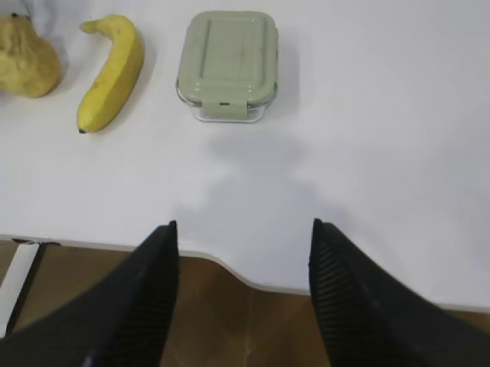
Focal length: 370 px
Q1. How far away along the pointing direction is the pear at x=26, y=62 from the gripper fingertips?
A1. 0.33 metres

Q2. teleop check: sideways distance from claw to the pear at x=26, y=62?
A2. left: 0.23 metres

